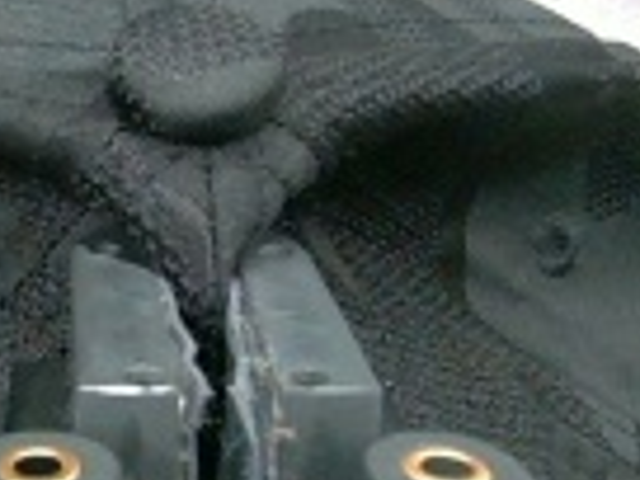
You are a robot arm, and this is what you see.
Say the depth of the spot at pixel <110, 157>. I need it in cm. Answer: The z-distance from the camera to the spot at pixel <110, 157> is 10.5 cm.
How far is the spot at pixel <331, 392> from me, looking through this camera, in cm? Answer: The spot at pixel <331, 392> has a depth from the camera of 8.0 cm.
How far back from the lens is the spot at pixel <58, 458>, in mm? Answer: The distance between the lens and the spot at pixel <58, 458> is 72 mm.
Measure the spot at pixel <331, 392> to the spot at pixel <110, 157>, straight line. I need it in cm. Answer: Measured point to point, the spot at pixel <331, 392> and the spot at pixel <110, 157> are 3.9 cm apart.
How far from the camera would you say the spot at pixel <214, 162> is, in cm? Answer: From the lens, the spot at pixel <214, 162> is about 10.6 cm away.
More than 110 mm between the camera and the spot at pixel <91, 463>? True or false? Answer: false
